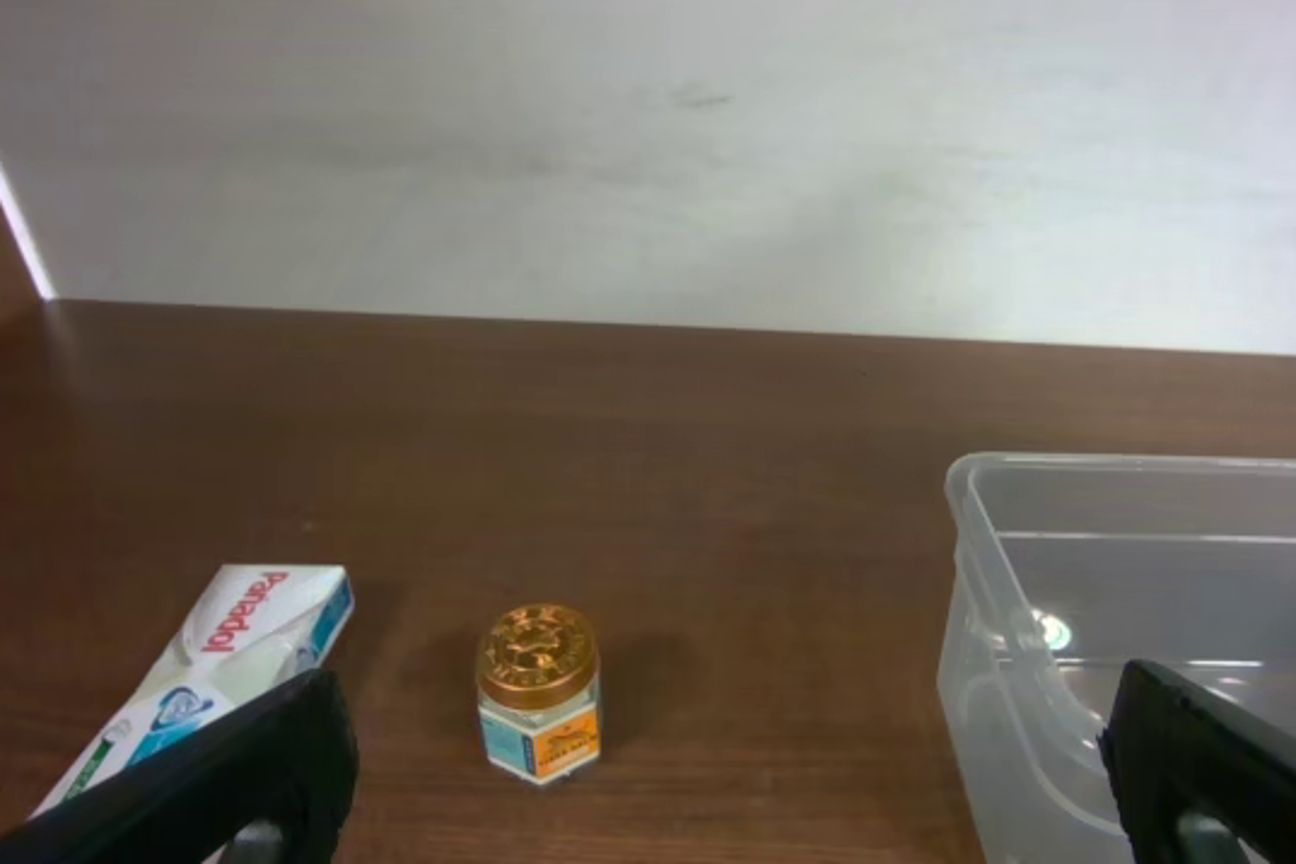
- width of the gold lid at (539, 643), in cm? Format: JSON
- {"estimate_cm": 3.9}
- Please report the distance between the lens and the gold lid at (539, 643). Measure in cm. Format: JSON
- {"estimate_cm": 26.2}
